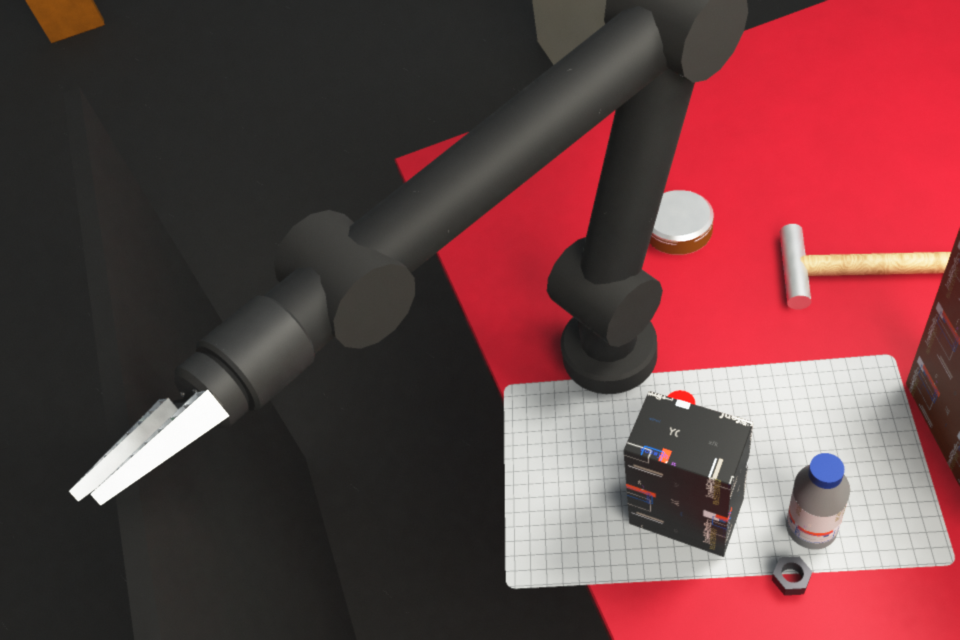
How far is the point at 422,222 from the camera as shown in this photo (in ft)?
2.66

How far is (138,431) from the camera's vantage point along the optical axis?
0.77 metres

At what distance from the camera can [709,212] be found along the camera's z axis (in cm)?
120.6

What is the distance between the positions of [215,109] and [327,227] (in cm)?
191.9

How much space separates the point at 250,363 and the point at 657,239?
2.033 feet

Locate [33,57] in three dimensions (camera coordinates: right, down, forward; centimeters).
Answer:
(-131.0, -77.0, 287.0)

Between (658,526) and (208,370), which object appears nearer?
(208,370)

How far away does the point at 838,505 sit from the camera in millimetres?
899

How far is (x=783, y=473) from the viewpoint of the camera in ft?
3.35

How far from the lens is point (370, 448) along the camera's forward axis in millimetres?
1886

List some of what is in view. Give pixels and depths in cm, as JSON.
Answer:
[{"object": "hammer", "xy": [844, 265], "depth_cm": 114.2}, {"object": "nut", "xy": [796, 566], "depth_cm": 95.1}]

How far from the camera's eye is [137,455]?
0.68m

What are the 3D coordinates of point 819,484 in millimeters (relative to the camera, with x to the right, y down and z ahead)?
(307, 149, 885)

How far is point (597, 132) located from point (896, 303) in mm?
468

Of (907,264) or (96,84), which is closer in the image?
(907,264)

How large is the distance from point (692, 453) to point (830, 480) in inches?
4.97

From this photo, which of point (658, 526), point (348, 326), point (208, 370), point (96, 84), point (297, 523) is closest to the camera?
point (208, 370)

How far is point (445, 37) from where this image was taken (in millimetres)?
2621
